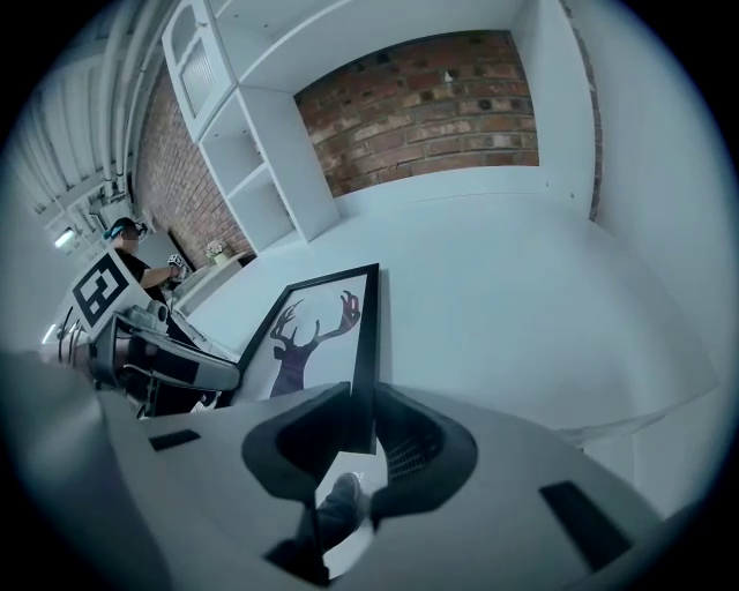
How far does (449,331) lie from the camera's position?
13.6cm

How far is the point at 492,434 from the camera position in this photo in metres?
0.072

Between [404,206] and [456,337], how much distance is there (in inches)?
19.48

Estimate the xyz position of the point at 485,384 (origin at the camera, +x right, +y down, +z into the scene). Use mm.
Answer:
(80, 57, 96)

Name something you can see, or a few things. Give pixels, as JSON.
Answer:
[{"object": "brick wall", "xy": [427, 110]}]

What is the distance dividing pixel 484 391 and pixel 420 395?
0.043 metres

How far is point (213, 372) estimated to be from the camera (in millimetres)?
114

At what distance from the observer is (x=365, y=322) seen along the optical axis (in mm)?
147

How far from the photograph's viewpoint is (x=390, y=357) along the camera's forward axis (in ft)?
0.449

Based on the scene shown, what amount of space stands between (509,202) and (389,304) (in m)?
0.418

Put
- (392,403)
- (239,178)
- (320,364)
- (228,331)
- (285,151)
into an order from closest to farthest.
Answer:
(392,403) → (320,364) → (228,331) → (285,151) → (239,178)

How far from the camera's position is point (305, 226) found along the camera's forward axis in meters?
0.484

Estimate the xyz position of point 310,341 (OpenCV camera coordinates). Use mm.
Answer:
(-49, 38, 150)

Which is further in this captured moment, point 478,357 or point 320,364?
point 320,364

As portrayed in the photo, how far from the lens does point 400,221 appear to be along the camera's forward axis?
0.390 m

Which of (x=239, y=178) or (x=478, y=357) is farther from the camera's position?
(x=239, y=178)

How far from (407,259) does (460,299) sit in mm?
107

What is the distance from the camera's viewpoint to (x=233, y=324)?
10.47 inches
